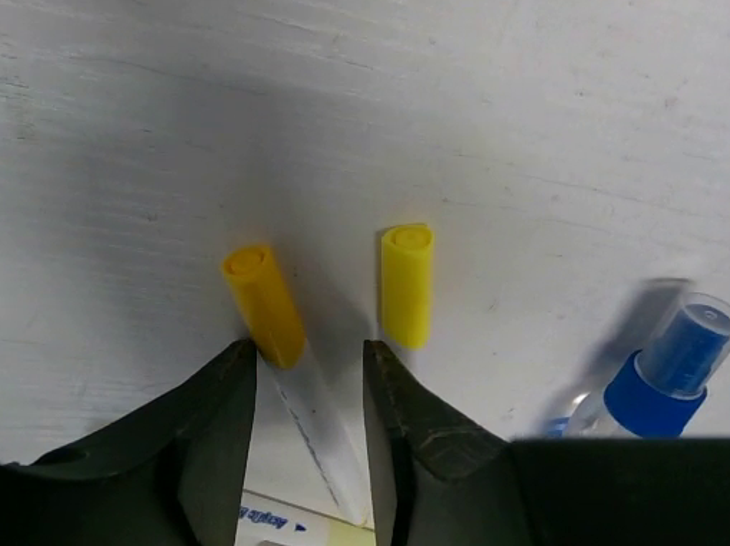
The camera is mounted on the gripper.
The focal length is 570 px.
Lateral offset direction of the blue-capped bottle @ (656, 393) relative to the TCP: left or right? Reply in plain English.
Relative to my fingers, the blue-capped bottle @ (656, 393) is on my right.
